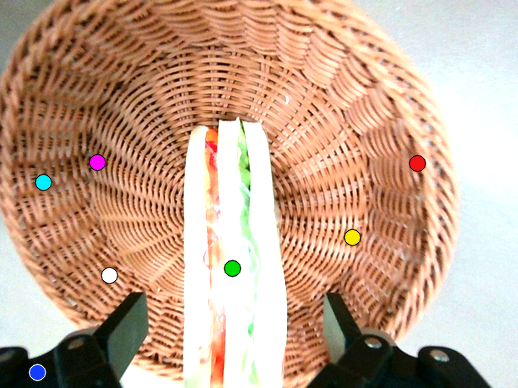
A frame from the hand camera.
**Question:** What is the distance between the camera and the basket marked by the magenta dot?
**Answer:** Estimated at 23.5 centimetres.

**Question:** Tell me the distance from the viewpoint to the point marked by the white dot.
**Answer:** Somewhere near 26.5 centimetres.

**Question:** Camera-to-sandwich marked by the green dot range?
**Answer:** 16.0 centimetres, roughly.

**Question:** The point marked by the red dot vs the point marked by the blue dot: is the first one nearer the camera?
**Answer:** Nope

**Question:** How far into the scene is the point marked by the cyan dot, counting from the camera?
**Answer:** Maybe 22.3 centimetres.

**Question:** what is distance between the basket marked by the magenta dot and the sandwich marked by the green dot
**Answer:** I'd say 14.6 centimetres.

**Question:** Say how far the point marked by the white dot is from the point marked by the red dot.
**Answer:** 24.8 centimetres

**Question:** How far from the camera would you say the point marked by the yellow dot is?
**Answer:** 22.8 centimetres.

